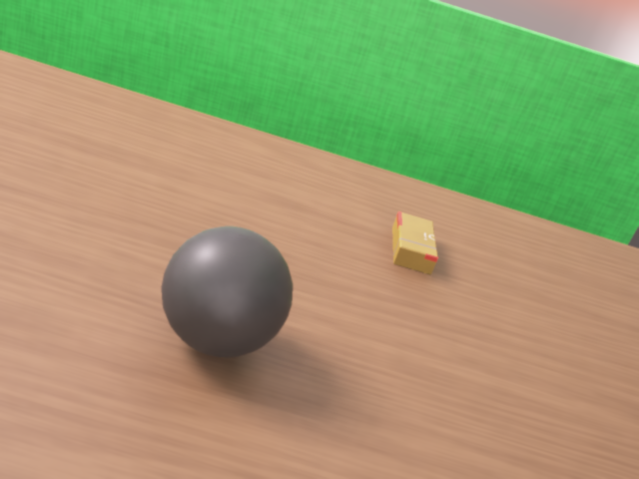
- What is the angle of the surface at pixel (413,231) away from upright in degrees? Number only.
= 90
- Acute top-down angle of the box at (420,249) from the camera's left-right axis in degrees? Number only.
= 85
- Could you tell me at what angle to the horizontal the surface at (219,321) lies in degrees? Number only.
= 83
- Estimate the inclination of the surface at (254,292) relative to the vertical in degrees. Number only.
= 35
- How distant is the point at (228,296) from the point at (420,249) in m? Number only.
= 0.214
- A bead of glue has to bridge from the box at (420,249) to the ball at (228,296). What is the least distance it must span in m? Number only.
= 0.144
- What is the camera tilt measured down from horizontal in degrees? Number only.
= 27
